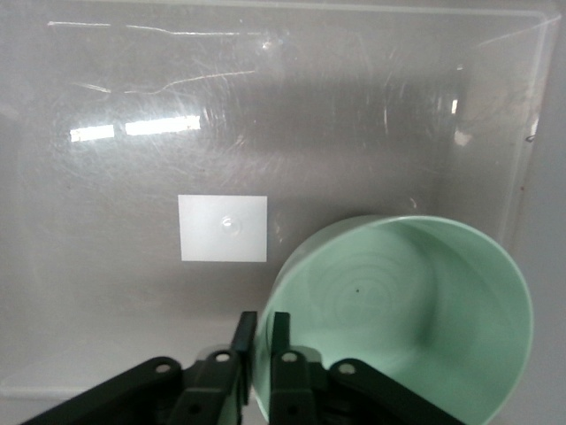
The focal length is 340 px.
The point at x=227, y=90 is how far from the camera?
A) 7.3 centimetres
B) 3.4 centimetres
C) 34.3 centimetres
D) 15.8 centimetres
D)
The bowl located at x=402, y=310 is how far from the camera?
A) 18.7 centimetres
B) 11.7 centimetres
A)
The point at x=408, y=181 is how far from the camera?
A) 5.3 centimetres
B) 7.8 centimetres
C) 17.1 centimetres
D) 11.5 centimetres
C)
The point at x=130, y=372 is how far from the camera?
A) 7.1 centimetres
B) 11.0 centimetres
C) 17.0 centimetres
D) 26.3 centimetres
B)
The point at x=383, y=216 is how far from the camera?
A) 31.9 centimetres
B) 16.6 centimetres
B)
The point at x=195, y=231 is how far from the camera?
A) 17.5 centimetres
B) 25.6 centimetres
A)
